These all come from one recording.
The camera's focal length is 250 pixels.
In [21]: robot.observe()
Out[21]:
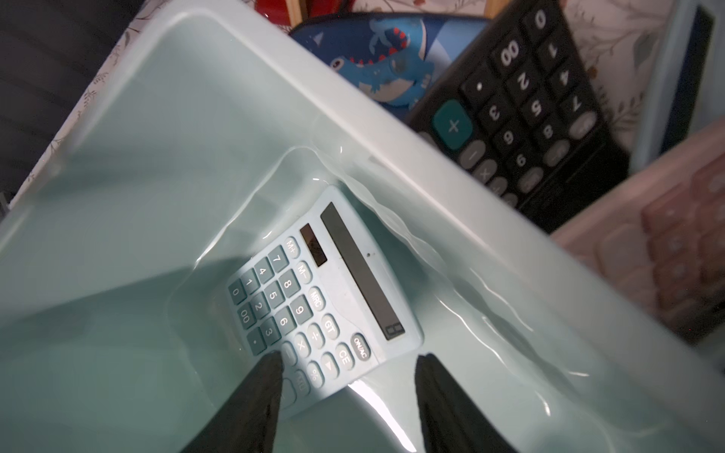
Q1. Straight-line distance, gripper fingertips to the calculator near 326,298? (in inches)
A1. 3.8 in

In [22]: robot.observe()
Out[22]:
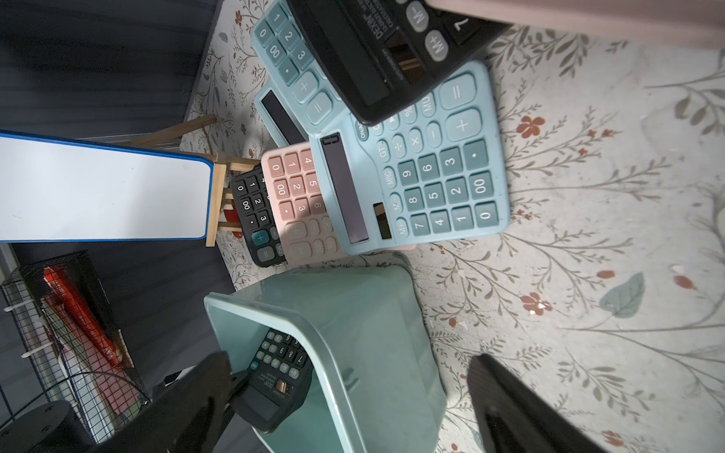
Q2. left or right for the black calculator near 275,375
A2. left

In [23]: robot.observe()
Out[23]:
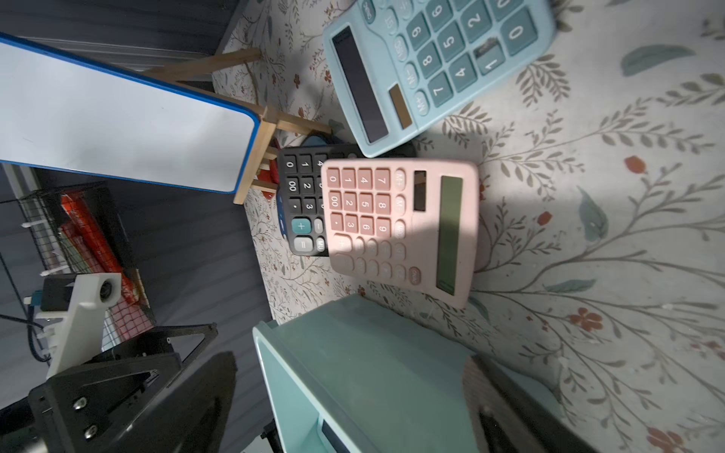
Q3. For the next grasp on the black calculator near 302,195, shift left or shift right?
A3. left

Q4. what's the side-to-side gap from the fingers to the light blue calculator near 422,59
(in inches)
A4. 2.0 in right

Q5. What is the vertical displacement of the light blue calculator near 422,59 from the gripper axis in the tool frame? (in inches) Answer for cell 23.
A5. 4.1 in up

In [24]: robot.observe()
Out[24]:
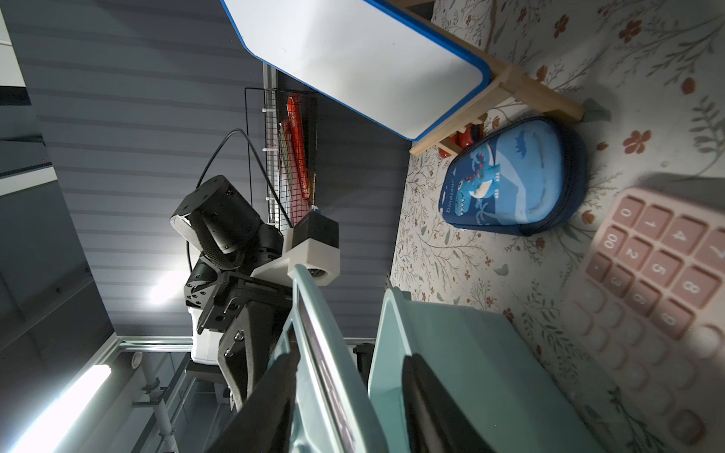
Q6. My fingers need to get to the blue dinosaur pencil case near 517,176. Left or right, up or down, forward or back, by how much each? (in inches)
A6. 6.5 in right, then 0.5 in up, then 7.3 in forward

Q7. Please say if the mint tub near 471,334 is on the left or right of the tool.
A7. right

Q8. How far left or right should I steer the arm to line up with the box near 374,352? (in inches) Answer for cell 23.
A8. 0.8 in right

